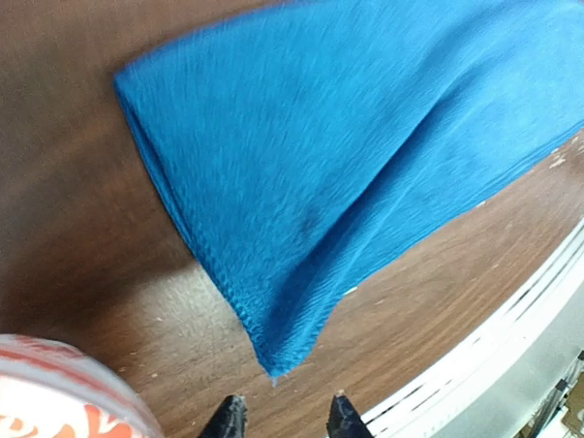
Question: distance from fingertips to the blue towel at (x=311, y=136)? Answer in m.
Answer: Around 0.104 meters to the blue towel at (x=311, y=136).

